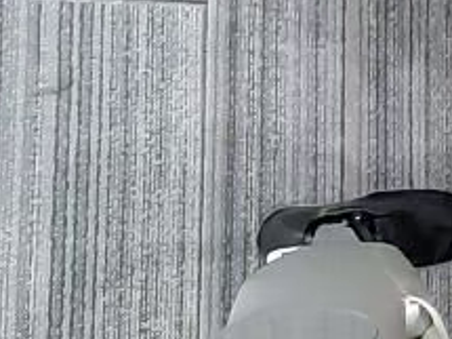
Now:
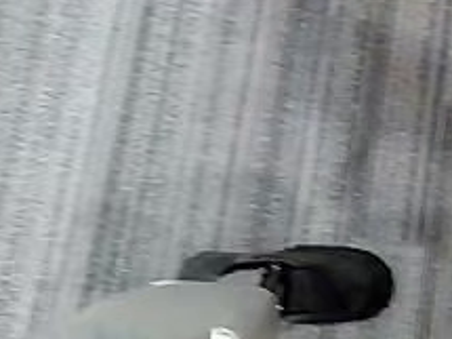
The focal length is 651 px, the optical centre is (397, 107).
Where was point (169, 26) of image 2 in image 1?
[257, 39]
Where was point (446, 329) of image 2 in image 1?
out of view
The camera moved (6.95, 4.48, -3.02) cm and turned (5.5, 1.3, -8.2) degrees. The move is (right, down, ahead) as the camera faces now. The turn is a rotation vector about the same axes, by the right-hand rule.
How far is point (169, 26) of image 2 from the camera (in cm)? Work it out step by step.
Match in image 1: (257, 39)
Lens distortion: small
With the camera's turn undone = (257, 39) rotated by (-5.5, -1.3, 8.2) degrees = (249, 81)
Parallax in x = 249 - 169 = 80 px
Pixels from centre = 249 - 397 = -148 px
Depth = (focal length · move right - pixels from centre · move ahead) / parallax = (651 · 6.95 - (-148) · (-3.02)) / 80 = (4524.45 - 446.96) / 80 = 4077.49 / 80 = 51.0 cm
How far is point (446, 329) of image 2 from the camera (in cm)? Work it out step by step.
Match in image 1: out of view, so can't triangulate
Depth ≈ 53.8 cm
